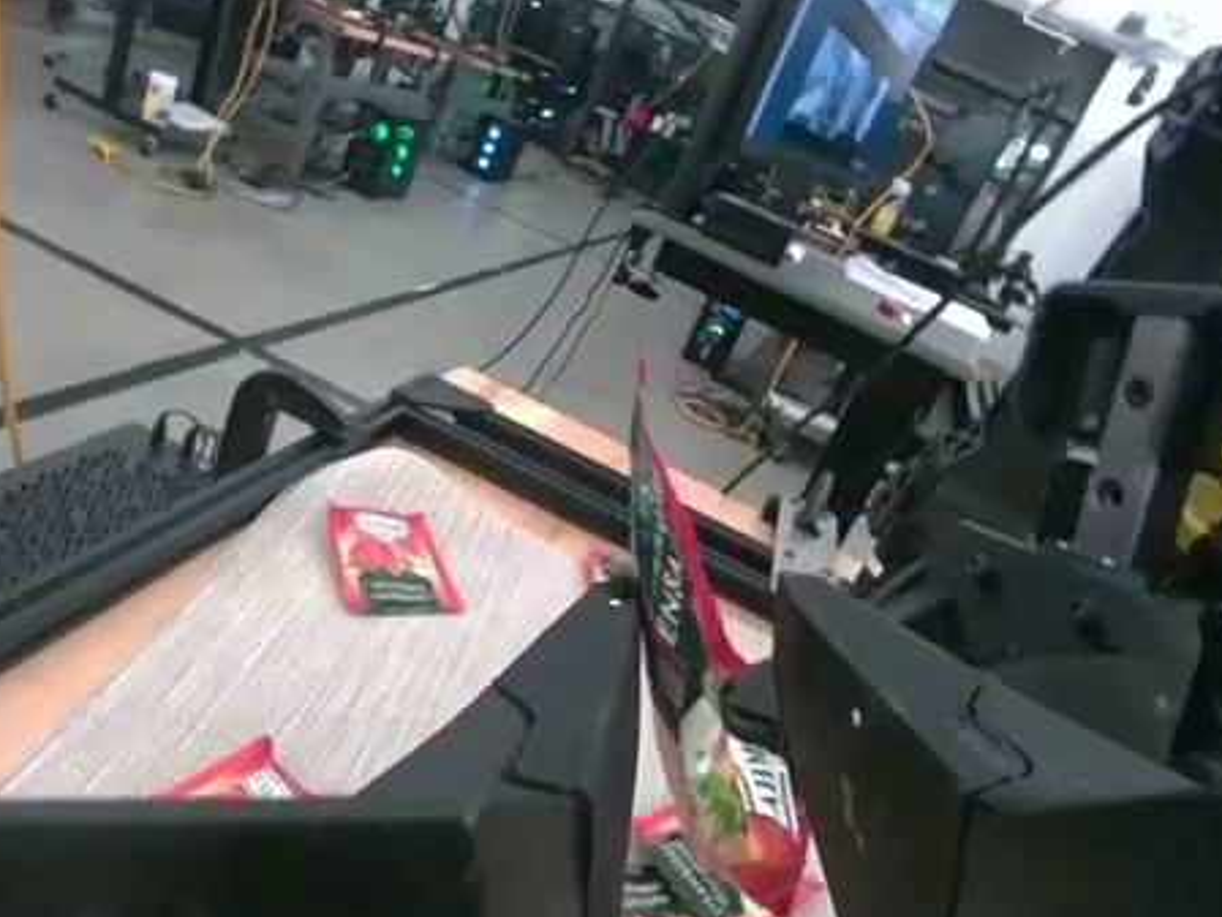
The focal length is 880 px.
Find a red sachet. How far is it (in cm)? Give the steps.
Location: (395, 583)
Opposite edges: (333, 560), (442, 560)
Size in the image = 442 - 333 = 109 px
Real size ~ 6.0 cm
Depth = focal length * real size / size in the image = 880 * 6.0 / 109 = 48.4 cm
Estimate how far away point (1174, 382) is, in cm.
17.4
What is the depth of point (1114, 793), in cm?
5.5
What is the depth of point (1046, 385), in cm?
20.6
